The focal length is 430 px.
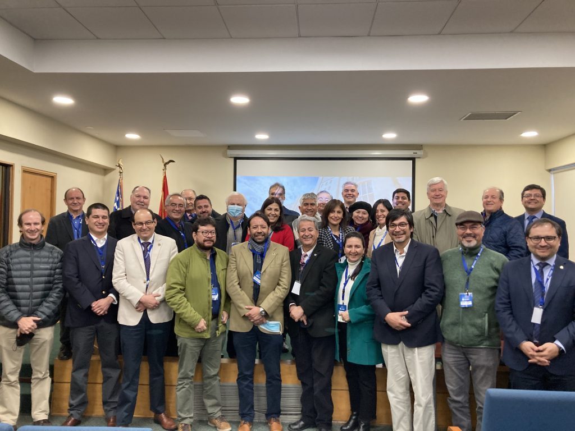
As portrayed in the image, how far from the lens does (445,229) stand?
3457mm

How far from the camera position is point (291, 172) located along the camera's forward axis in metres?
8.69

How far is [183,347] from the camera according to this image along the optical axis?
3.09m

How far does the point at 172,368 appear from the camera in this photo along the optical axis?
3.42 meters

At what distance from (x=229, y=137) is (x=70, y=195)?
4.05 meters

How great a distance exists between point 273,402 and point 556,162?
7.22 metres

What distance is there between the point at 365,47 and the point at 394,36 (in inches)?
11.6

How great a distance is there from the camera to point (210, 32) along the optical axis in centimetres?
409

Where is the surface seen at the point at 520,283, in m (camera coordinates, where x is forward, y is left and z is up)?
(2.52, -1.37, -0.40)

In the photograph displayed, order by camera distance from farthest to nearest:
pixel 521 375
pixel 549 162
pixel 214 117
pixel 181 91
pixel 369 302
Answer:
pixel 549 162 → pixel 214 117 → pixel 181 91 → pixel 369 302 → pixel 521 375

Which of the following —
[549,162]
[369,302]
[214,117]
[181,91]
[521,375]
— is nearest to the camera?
[521,375]

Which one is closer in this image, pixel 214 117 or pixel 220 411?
pixel 220 411

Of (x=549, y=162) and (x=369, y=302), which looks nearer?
(x=369, y=302)

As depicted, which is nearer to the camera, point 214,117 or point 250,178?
point 214,117

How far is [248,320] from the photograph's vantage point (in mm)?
3115

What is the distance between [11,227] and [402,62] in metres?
5.59

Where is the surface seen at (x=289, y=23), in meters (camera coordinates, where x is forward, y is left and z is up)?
(3.88, -0.02, 1.75)

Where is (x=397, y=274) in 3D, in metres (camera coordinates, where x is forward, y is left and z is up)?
(2.86, -0.74, -0.40)

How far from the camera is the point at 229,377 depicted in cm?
343

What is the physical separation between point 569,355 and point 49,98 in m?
5.90

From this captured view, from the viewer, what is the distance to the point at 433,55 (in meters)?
4.16

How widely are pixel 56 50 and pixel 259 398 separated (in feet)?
12.8

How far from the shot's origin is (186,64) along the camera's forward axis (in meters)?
4.29
